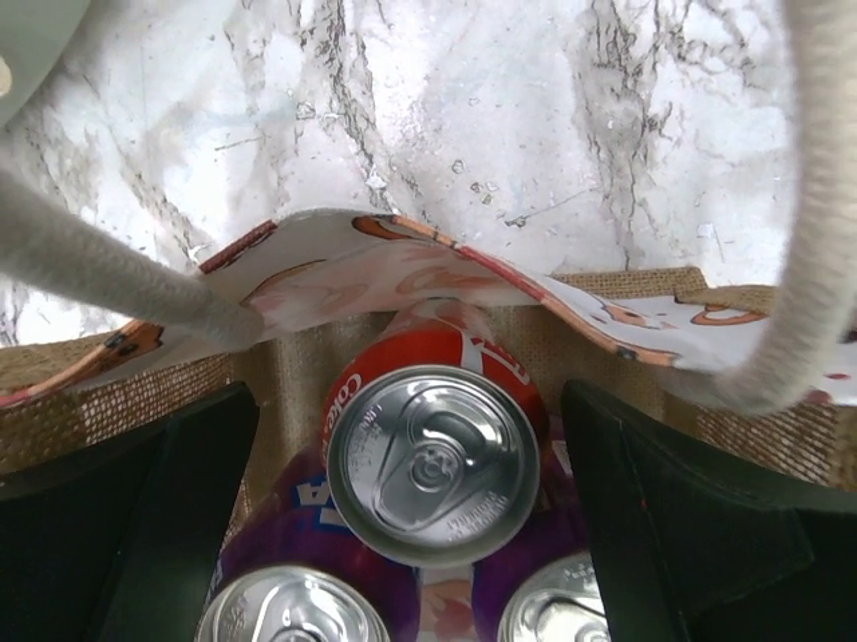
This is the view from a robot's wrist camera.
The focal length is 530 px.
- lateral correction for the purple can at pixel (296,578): left
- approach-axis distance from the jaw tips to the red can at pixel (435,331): 0.012 m
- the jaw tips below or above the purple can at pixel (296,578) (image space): above
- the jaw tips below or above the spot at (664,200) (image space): below
